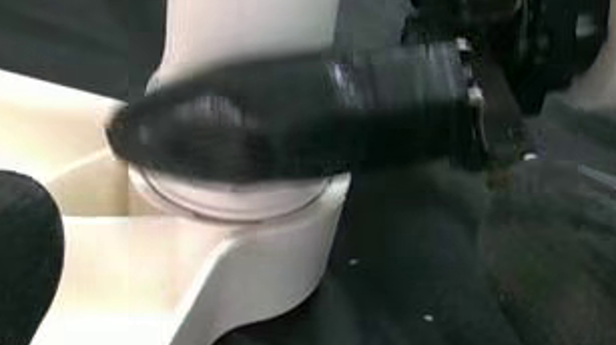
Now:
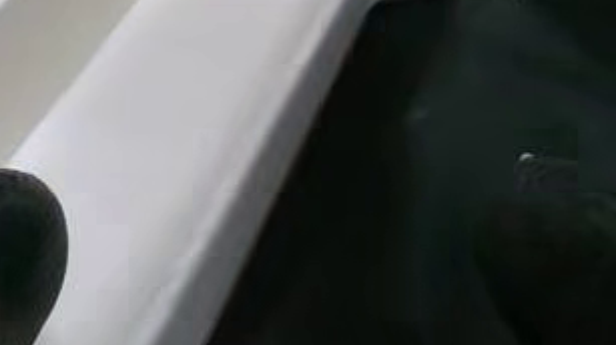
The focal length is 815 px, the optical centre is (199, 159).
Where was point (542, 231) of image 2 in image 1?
on the gripper
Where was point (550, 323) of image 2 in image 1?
on the gripper
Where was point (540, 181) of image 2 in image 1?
on the gripper
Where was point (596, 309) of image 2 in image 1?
on the gripper
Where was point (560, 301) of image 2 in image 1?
on the gripper
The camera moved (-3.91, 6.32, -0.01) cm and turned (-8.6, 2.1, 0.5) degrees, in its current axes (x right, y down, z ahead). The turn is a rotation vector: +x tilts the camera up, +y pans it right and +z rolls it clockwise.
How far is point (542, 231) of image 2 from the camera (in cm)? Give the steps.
Same point in image 1: it moves with the camera, so can't triangulate
Depth by eye: about 8.8 cm
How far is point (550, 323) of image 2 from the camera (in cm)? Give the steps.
Same point in image 1: it moves with the camera, so can't triangulate
Depth by eye: about 8.7 cm
